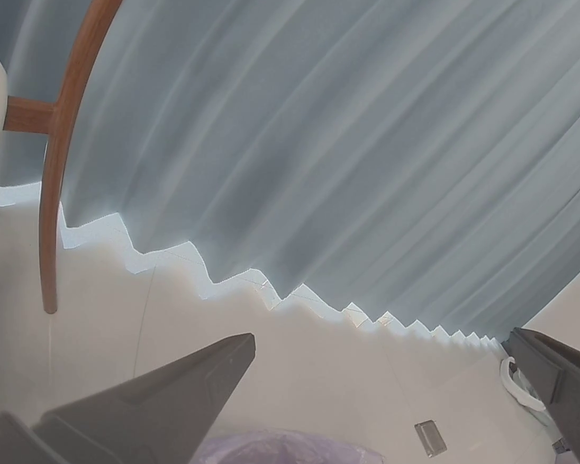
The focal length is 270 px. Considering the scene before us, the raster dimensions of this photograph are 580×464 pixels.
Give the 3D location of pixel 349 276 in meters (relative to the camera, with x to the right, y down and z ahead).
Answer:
(0.182, 0.144, 0.862)

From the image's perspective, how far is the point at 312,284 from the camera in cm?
92.2

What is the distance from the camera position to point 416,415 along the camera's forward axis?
0.77m

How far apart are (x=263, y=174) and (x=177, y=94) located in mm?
233

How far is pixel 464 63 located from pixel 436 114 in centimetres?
14.3

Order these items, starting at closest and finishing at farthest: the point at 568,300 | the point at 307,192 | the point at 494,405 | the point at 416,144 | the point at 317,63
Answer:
the point at 317,63 → the point at 416,144 → the point at 307,192 → the point at 494,405 → the point at 568,300

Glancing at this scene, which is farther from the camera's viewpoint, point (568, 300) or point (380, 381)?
point (568, 300)

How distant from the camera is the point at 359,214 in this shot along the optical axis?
0.66 meters

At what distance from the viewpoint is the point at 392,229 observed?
0.75 meters

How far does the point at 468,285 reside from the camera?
100.0 cm

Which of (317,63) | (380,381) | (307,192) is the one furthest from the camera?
(380,381)

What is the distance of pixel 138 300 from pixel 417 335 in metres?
1.11

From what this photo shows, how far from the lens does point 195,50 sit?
0.44m

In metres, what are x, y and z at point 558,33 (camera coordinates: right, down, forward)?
(0.649, -0.516, 0.361)

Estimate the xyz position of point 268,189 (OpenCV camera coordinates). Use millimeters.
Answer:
(-47, -88, 592)

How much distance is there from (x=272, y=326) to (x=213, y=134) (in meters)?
0.53

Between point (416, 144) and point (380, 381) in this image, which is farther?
point (380, 381)

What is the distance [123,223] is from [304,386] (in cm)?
60.8

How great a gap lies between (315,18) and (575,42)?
0.74 meters

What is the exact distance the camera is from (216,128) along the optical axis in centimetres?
49.5

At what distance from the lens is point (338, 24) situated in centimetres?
41.5

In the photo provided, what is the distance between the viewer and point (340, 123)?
1.600 ft
